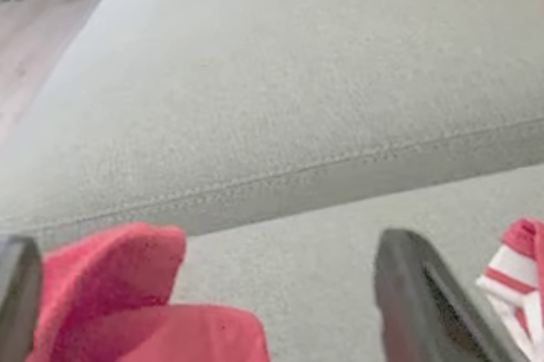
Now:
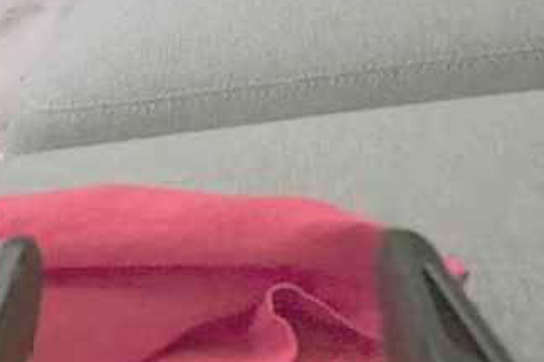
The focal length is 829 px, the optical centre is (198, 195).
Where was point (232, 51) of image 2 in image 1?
[167, 162]
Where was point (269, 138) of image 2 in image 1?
[197, 257]
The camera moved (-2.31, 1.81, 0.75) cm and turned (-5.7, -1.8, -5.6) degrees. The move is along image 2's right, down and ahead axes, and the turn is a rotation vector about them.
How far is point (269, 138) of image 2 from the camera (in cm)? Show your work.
Match in image 1: (197, 257)
Lens distortion: small
With the camera's turn undone = (197, 257) rotated by (5.7, 1.8, 5.6) degrees = (221, 175)
Parallax in x = 221 - 269 = -48 px
Pixels from centre = 221 - 198 = 23 px
Depth = (focal length * move right - pixels from centre * move ahead) / parallax = (829 * (-2.31) - 23 * 0.75) / (-48) = (-1914.99 - 17.25) / (-48) = -1932.24 / (-48) = 40.3 cm
